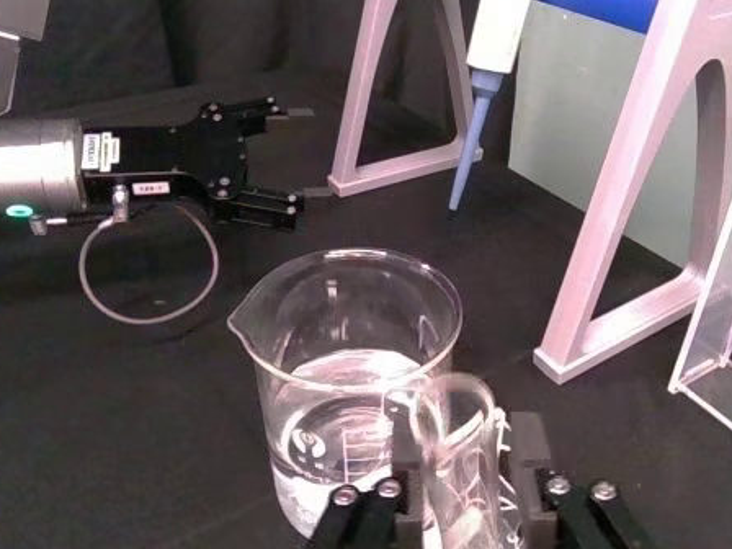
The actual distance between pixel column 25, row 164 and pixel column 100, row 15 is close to 43.5 cm.
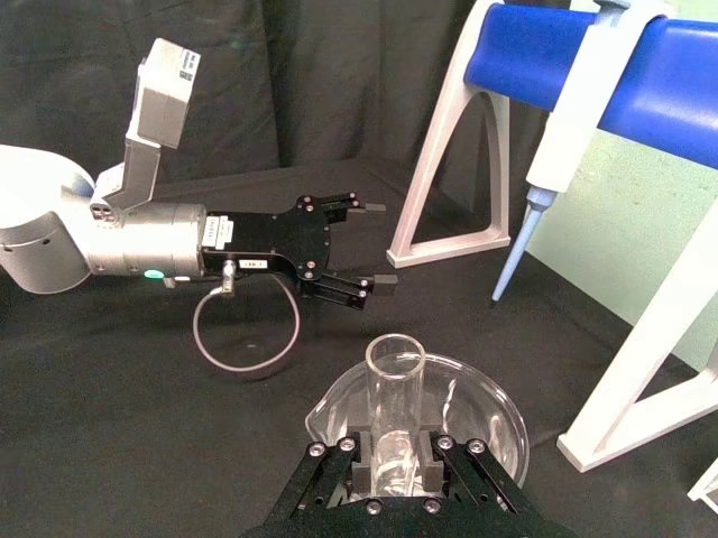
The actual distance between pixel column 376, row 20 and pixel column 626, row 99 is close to 51.5 cm.
